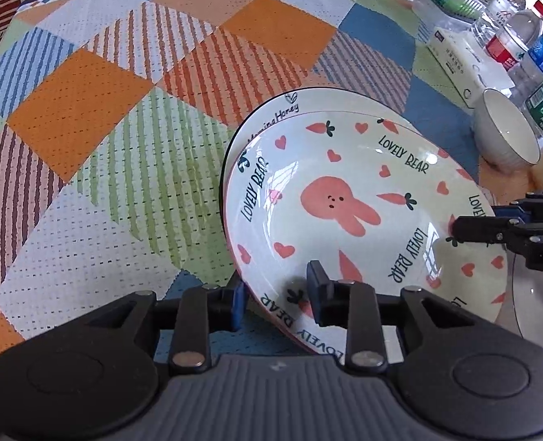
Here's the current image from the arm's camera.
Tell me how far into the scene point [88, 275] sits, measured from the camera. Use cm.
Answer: 19.0 cm
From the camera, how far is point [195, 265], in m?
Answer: 0.212 m
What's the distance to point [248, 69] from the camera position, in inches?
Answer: 11.4 in
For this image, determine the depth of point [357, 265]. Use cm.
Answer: 18.1 cm
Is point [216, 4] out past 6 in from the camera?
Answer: yes
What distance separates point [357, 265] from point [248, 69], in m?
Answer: 0.228 m
